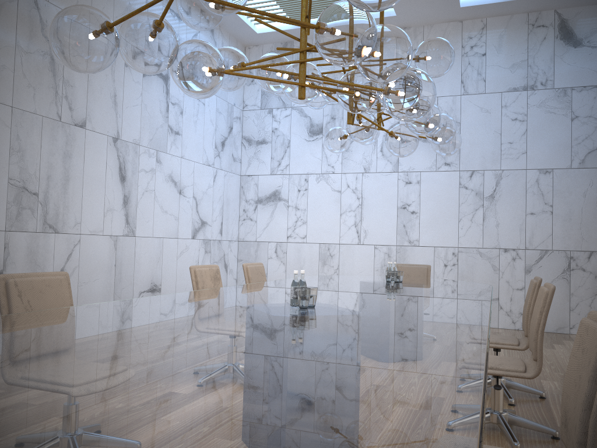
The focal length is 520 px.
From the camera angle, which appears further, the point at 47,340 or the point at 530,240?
the point at 530,240

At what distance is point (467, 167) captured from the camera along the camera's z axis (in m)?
8.40

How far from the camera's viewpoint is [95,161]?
6.29 metres

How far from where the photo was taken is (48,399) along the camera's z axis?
3.79 feet

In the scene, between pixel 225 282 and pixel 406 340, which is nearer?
pixel 406 340

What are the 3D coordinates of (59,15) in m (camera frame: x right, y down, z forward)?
(-0.99, -0.86, 2.13)

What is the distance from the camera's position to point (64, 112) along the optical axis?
583 cm

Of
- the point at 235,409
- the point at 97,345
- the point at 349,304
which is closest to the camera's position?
the point at 235,409

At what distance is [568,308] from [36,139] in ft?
24.7

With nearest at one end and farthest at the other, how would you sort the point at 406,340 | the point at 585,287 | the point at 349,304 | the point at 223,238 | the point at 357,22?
the point at 406,340 < the point at 357,22 < the point at 349,304 < the point at 585,287 < the point at 223,238

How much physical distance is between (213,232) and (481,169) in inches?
180

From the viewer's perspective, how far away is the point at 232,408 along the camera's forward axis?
113cm

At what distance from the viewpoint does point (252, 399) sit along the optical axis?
3.94 ft

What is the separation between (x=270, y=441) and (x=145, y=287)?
6639mm

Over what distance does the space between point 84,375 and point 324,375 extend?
2.11 ft

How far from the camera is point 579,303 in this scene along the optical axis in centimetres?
774

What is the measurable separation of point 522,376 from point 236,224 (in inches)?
278

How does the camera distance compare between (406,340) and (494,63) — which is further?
(494,63)

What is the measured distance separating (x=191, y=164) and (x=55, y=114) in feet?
9.02

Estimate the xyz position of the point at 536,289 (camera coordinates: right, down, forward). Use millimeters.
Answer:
(1895, 517, 4114)

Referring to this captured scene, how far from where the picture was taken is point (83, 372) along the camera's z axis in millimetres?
1396

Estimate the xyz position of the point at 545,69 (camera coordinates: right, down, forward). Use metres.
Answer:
(3.85, -2.41, 8.07)

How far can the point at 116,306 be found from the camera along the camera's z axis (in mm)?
2806
